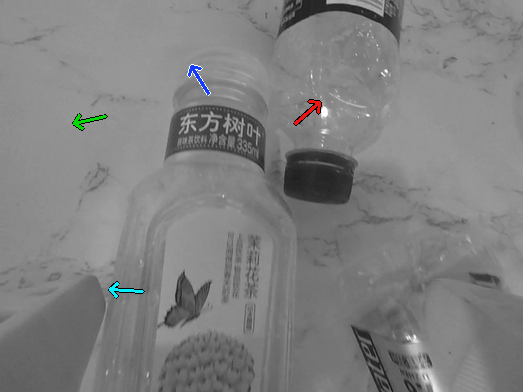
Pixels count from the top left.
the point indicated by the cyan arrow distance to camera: 13 centimetres.
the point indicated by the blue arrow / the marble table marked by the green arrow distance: 6 centimetres.
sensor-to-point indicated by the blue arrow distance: 16 centimetres.
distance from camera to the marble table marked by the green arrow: 14 centimetres.
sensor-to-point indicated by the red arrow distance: 13 centimetres.
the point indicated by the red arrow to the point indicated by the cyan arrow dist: 12 centimetres.
